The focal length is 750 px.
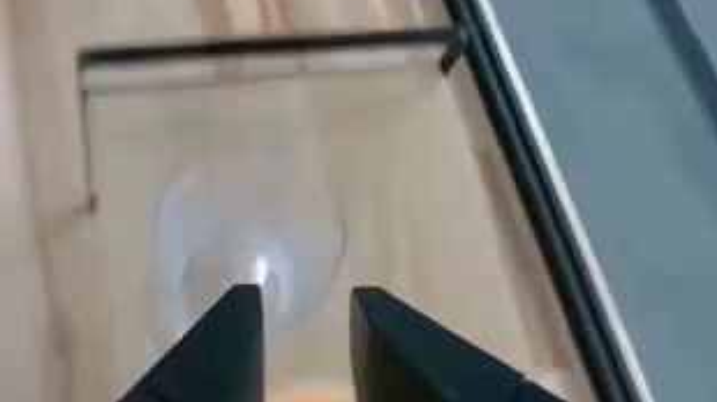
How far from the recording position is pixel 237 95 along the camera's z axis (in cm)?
39.2

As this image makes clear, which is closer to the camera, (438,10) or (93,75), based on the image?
(93,75)

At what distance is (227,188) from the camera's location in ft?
1.216

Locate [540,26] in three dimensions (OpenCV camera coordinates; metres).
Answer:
(0.421, -0.414, 1.852)

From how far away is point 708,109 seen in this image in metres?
1.881

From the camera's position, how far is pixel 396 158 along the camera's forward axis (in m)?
0.404

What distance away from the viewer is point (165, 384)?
7.2 centimetres

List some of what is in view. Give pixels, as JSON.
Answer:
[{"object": "glass cup", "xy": [255, 259]}]

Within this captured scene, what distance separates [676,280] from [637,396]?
3.951 feet

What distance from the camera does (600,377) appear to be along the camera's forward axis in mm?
543

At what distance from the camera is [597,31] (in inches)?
74.68

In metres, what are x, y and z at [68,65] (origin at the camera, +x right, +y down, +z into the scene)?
(-0.215, -0.100, 0.534)

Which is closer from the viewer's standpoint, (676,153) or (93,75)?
(93,75)

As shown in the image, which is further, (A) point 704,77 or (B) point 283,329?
(A) point 704,77

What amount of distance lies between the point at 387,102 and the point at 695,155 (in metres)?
1.578

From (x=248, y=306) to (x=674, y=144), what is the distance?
186.2 cm

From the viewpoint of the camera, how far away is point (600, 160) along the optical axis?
173.5 cm

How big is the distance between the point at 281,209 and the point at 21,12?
310 mm
